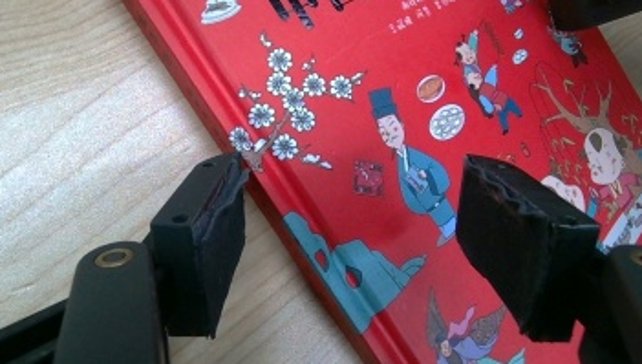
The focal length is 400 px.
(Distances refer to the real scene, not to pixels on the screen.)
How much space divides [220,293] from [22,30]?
83 mm

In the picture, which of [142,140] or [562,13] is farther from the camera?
[562,13]

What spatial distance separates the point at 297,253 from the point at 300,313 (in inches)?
0.73

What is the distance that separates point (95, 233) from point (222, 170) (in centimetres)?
3.8

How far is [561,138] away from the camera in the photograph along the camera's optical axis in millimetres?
154

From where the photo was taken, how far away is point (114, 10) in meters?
0.105

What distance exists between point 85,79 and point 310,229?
0.225ft

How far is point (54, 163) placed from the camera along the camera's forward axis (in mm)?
93

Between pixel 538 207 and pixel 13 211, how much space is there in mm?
109

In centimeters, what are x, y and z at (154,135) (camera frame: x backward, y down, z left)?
(-10.4, -1.2, 4.4)

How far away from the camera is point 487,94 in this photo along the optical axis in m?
0.133

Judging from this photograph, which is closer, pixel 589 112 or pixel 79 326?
pixel 79 326

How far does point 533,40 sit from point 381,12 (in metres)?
0.077

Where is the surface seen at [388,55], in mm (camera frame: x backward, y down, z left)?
(-113, -36, -19)

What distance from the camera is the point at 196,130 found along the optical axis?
10.9 cm

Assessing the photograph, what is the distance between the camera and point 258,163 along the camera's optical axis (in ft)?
0.302

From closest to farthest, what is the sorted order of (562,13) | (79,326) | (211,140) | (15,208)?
(79,326)
(15,208)
(211,140)
(562,13)

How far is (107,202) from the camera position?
9.6cm

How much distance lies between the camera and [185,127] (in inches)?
4.23

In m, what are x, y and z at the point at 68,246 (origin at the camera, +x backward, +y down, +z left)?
(-0.091, 0.015, 0.059)

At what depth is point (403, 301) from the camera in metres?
0.101

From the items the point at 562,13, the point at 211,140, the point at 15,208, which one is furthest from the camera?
the point at 562,13

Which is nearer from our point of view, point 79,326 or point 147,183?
point 79,326
